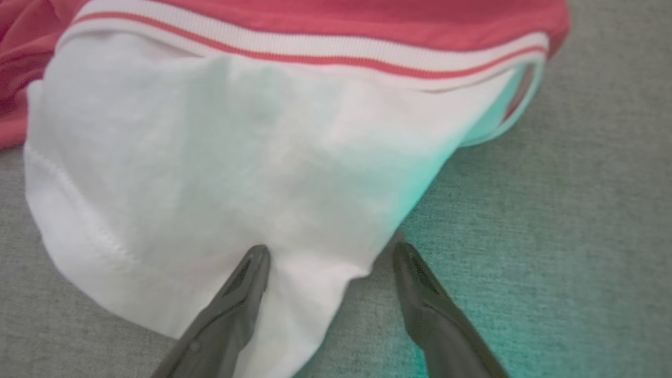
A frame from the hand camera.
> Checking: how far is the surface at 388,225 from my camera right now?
0.087 m
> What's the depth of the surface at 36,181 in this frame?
0.096 m
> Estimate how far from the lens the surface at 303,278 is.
0.091 m
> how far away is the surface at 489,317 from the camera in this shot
0.090 m
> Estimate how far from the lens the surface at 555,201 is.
0.102 m
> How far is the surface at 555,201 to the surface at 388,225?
0.059 m
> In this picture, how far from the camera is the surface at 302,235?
0.092 m
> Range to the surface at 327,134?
0.088 m
